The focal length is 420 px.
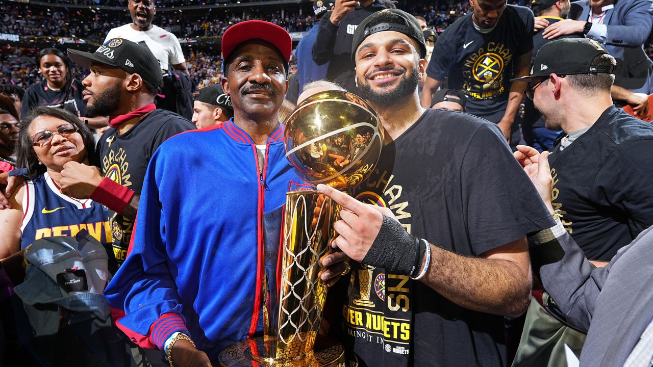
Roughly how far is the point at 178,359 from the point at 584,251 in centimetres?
218

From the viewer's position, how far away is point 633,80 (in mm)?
4043

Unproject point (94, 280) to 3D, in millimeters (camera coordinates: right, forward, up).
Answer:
(-1398, 2533, -586)

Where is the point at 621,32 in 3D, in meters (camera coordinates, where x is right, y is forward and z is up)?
(2.72, 3.88, 1.39)

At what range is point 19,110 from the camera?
6762 mm

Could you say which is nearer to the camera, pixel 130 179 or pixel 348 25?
pixel 130 179

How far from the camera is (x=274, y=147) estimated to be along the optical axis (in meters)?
1.77

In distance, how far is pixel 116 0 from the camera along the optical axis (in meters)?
30.9

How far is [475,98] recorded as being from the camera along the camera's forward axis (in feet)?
13.6

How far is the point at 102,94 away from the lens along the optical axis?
2.97 metres

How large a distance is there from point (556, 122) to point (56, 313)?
3289mm

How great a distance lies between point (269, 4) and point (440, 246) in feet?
101

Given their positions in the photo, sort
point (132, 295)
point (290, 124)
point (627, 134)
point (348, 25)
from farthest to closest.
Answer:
1. point (348, 25)
2. point (627, 134)
3. point (132, 295)
4. point (290, 124)

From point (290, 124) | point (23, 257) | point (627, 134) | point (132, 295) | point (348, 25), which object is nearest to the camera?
point (290, 124)

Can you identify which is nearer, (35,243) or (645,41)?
(35,243)

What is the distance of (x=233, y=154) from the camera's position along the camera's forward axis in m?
1.71

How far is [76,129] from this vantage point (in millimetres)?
2984

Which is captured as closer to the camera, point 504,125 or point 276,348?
point 276,348

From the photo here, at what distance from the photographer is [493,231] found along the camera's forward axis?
53.2 inches

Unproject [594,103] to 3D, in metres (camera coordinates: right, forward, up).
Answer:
(1.60, 2.51, 0.48)

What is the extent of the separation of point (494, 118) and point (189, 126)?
292cm

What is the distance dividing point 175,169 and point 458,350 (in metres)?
1.20

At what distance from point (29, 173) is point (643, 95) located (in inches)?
199
